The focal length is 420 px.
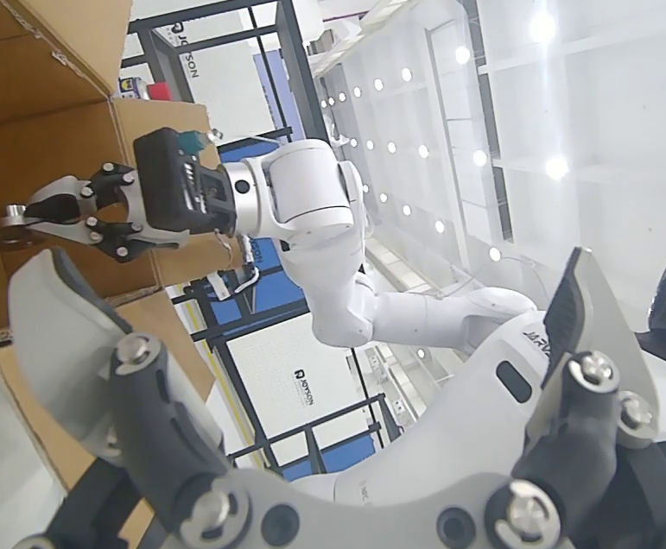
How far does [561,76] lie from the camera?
3.522 m

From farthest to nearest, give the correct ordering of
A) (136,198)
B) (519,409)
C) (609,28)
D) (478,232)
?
(478,232) → (609,28) → (519,409) → (136,198)

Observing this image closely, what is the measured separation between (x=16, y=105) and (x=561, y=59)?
4.262m

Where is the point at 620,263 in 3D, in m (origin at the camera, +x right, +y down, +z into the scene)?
(2.700, -0.087, 3.634)

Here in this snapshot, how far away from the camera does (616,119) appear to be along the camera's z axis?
3.174 m

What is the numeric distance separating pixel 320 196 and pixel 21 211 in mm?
249

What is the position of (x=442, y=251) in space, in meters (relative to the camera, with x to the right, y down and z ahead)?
(1.756, -0.362, 6.531)

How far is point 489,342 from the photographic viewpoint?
1.821 ft

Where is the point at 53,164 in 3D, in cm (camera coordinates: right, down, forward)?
(-31.1, -12.2, 46.6)

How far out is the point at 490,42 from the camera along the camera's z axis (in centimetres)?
428.8

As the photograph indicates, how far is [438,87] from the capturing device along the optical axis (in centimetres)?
541.7

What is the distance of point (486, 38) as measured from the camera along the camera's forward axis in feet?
14.160

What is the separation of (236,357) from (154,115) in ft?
10.745

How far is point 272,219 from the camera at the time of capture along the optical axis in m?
0.403

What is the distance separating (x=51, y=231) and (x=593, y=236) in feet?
14.628

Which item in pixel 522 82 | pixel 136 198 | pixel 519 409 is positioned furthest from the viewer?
pixel 522 82

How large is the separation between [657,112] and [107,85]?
3759mm

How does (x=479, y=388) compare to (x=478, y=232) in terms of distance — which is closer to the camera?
(x=479, y=388)

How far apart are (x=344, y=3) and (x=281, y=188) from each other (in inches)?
257.85

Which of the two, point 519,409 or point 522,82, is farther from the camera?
point 522,82

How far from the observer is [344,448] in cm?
411.0

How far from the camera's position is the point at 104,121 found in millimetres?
467
